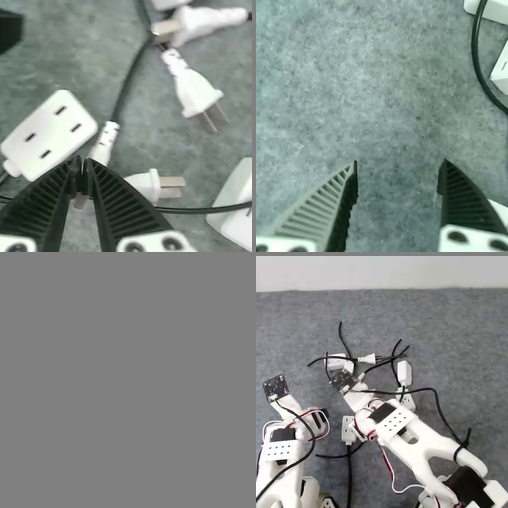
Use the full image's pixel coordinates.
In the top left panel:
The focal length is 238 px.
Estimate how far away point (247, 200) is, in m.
0.139
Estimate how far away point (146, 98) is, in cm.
15.1
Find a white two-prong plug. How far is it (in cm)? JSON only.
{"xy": [102, 142], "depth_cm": 15.0}
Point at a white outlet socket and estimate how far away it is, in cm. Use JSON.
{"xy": [49, 133], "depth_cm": 13.6}
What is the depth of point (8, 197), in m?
0.156
